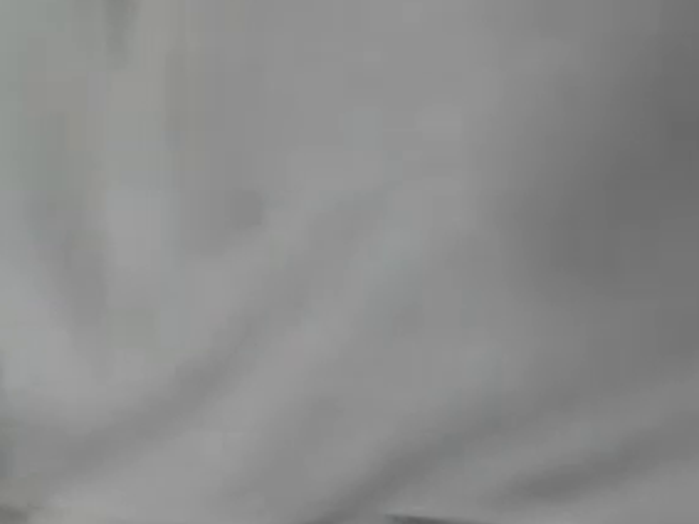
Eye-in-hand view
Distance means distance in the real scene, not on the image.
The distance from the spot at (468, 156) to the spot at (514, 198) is 1.0 cm.
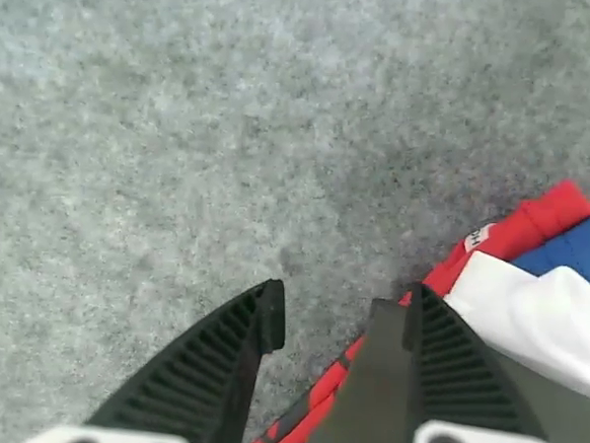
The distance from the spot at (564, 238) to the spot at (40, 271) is 17.9 cm.
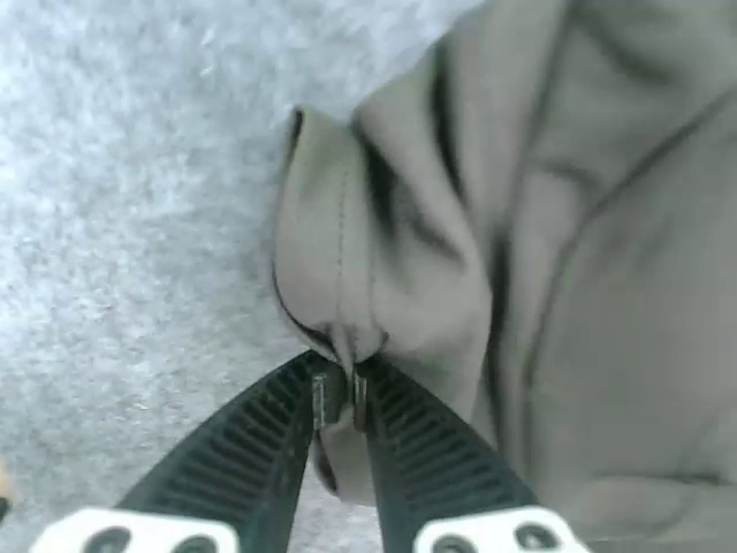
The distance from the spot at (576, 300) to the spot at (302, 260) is 7.0 cm.
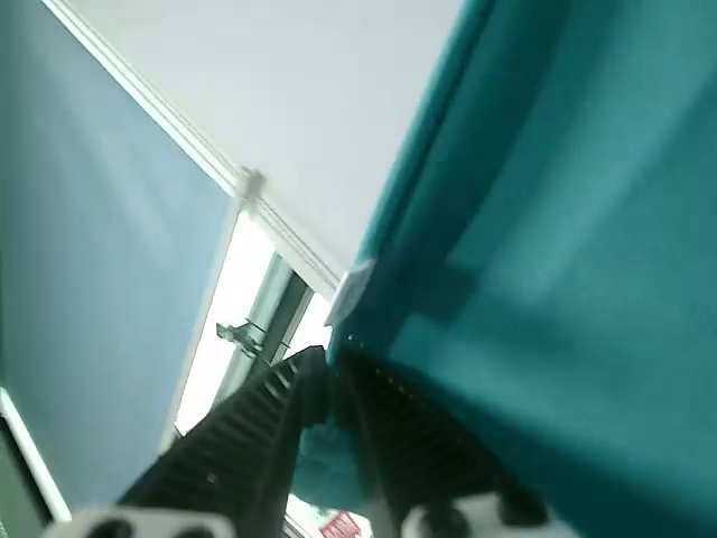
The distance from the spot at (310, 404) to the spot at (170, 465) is 4.0 cm.
